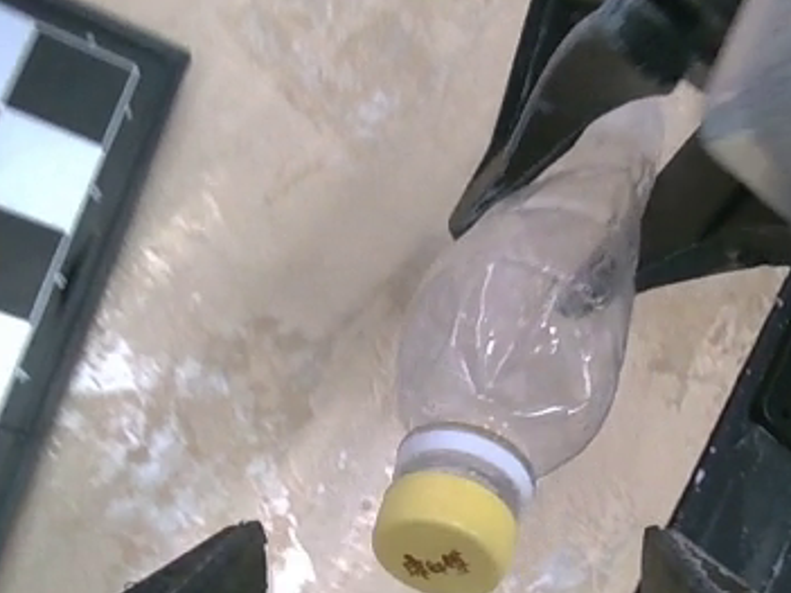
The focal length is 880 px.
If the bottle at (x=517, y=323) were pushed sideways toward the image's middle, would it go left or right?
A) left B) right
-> A)
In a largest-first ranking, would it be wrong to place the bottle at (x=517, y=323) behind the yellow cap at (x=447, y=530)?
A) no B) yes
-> B)
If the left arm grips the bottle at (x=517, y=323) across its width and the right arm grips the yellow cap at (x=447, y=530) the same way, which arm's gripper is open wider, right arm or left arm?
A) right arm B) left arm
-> B)
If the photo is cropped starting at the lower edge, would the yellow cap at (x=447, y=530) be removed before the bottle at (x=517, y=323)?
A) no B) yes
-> B)
